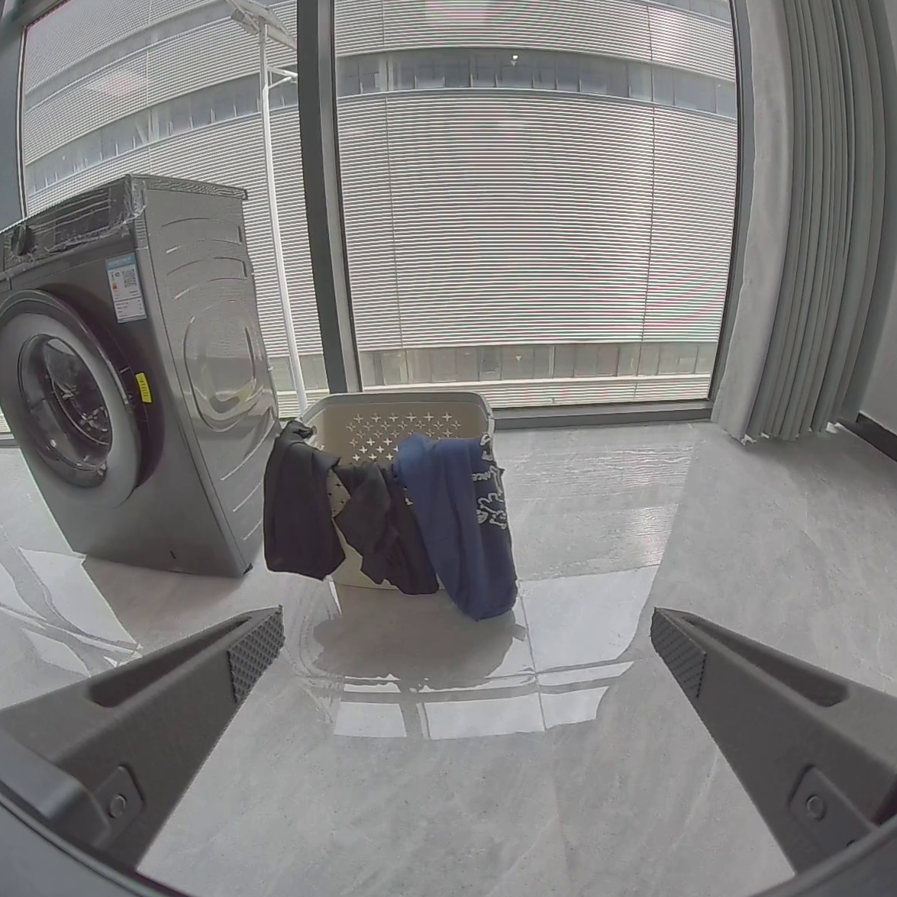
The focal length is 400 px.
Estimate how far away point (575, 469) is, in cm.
119.9
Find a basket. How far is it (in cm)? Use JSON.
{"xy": [403, 416], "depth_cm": 88.3}
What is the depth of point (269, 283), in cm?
126.8
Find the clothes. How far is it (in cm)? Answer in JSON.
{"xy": [457, 517], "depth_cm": 63.1}
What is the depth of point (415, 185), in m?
1.179
